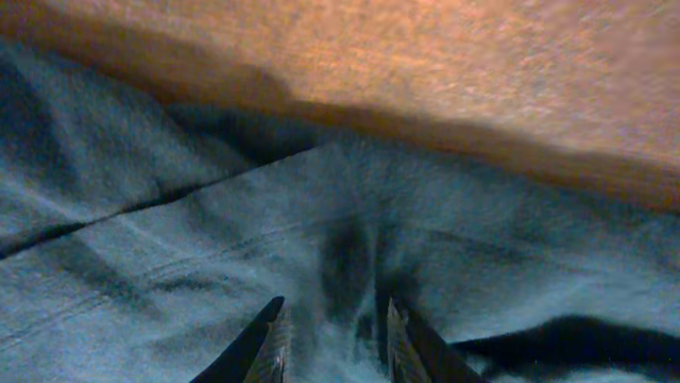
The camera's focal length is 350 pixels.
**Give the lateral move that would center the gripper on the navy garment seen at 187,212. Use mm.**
Roughly 50 millimeters to the left for the navy garment seen at 187,212.

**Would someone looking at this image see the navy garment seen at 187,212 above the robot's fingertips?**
Yes.

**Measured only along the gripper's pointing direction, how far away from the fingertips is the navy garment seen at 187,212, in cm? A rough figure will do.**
Estimated 3 centimeters.

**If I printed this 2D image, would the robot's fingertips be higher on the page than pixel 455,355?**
Yes.

